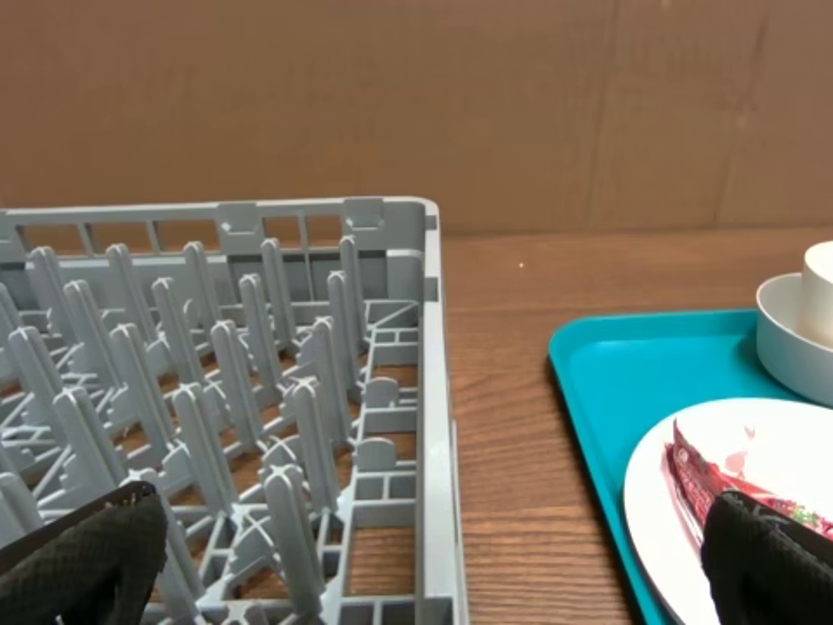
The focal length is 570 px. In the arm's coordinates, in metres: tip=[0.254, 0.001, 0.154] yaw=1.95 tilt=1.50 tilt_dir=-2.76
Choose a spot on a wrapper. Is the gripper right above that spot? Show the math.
Wrapper: at (714, 473)
Spot straight below the gripper: below the image
Offset right in the image ≈ 0.137 m
Offset up in the image ≈ 0.139 m
Image right, in the arm's axes = (cos(yaw), sin(yaw)) = (cos(1.95), sin(1.95)) = (-0.370, 0.929)
Image up, in the arm's axes = (-sin(yaw), cos(yaw)) = (-0.929, -0.370)
Move = offset right × image right + offset up × image up = 0.137 × (-0.370, 0.929) + 0.139 × (-0.929, -0.370) = (-0.180, 0.076) m
New position = tip + move = (0.254, 0.001) + (-0.180, 0.076) = (0.074, 0.077) m
Distance to move = √((-0.180)² + 0.076²) = 0.195 m
Lined up (within 0.02 m)? 0.195 ≥ 0.02, so no
